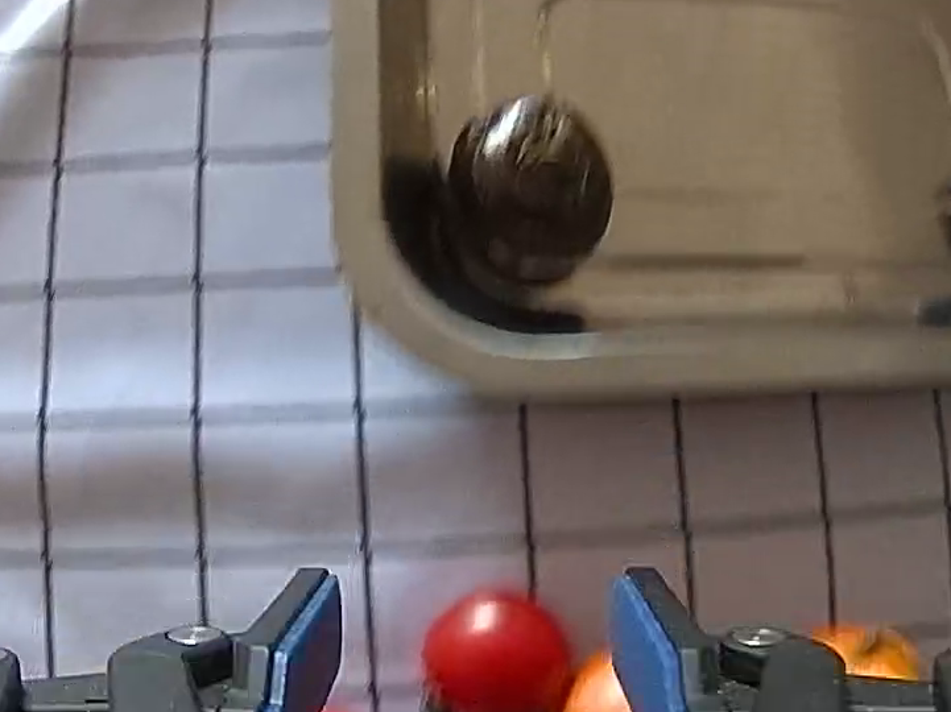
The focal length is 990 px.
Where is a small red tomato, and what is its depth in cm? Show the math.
Position in the image: (492, 654)
Opposite edges: (422, 658), (570, 658)
Span in pixels = 570 - 422 = 148 px
True span ≈ 3.4 cm
Depth = focal length · true span / span in pixels = 990 · 3.4 / 148 = 22.7 cm
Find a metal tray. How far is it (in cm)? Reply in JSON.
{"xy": [793, 17], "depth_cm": 28.9}
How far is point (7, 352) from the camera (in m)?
0.238
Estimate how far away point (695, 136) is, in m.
0.275
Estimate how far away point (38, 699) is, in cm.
9.2
